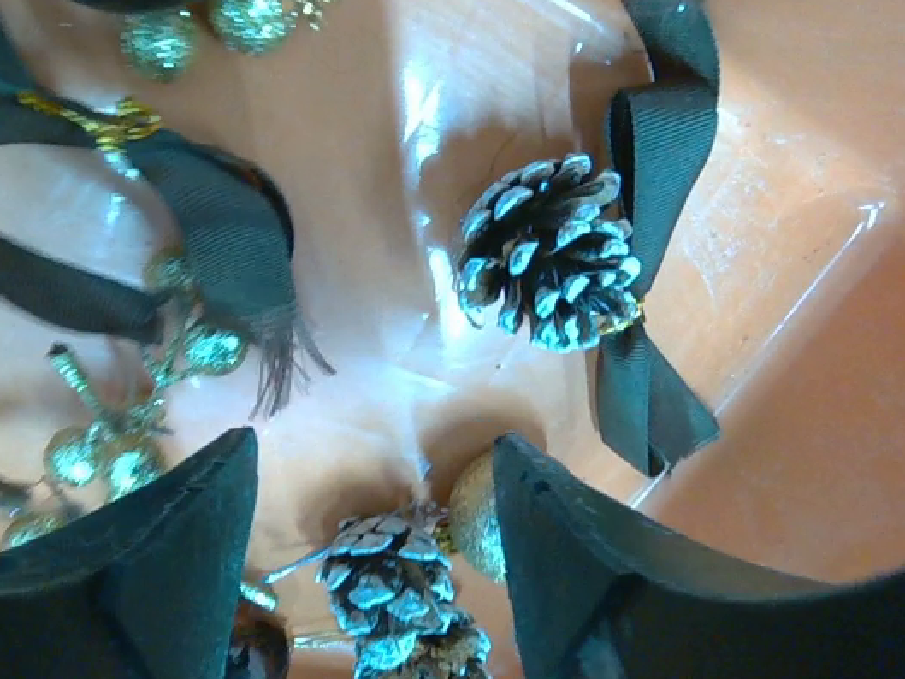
If the dark ball @ column 259, row 662 should be pushed toward the pine cone @ column 539, row 248, do the fingers go on its right or left side in the camera image? -> left
After turning the picture upside down, would the dark ball @ column 259, row 662 end up nearer the bottom edge than the pine cone @ column 539, row 248? -> no
In a top-to-bottom list of what's in the photo, would the gold glitter ball @ column 471, row 519 be placed ahead of the dark ball @ column 259, row 662? -> yes
In a horizontally flipped copy of this photo, is the pine cone @ column 539, row 248 to the right or left of the dark ball @ column 259, row 662? -> left
If the rule is 'grab the dark ball @ column 259, row 662 unless it is closer to the camera than the pine cone @ column 539, row 248', should the dark ball @ column 259, row 662 be grabbed? -> yes
